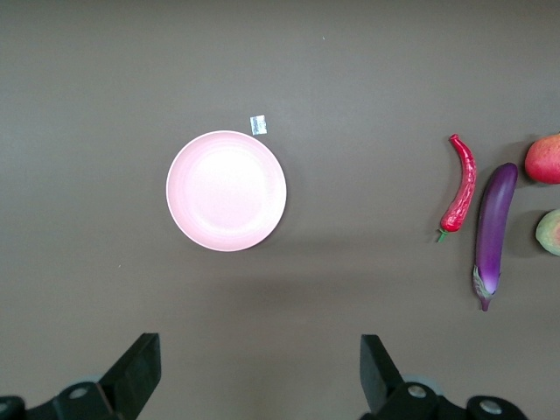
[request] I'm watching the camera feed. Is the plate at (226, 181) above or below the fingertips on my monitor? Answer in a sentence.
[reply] The plate at (226, 181) appears above the fingertips in the photo.
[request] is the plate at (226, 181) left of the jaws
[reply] Yep.
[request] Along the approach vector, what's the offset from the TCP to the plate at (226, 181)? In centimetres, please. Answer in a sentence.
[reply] To be level with the plate at (226, 181), the gripper must still advance 41.3cm.
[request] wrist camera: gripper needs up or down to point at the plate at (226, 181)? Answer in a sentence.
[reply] Pointing the TCP at the plate at (226, 181) means moving it in the image up.
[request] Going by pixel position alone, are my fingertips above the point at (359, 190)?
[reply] Nope.
